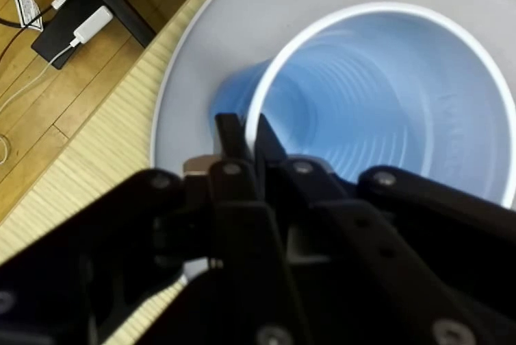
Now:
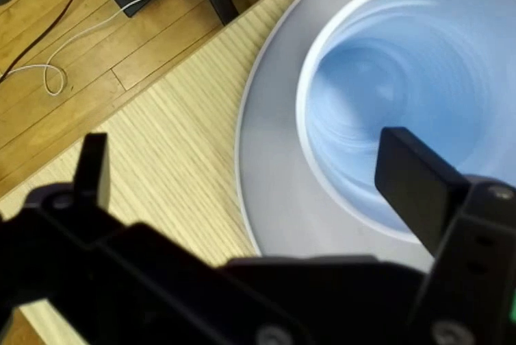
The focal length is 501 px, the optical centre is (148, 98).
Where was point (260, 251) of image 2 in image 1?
hidden
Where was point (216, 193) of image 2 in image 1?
hidden
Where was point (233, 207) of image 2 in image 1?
hidden
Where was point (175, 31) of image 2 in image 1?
[109, 72]
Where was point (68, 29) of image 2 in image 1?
[1, 93]
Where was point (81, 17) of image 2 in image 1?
[11, 78]
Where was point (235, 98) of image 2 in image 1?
[146, 150]
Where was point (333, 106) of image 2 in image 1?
hidden
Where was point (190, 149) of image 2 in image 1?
hidden
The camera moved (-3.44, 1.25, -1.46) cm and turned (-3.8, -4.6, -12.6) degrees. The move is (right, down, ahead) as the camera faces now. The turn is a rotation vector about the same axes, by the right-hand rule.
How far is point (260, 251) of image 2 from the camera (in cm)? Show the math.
Same point in image 1: hidden, so can't triangulate
Depth ≈ 29.2 cm
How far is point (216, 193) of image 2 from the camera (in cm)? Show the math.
Same point in image 1: hidden, so can't triangulate
Depth ≈ 30.3 cm
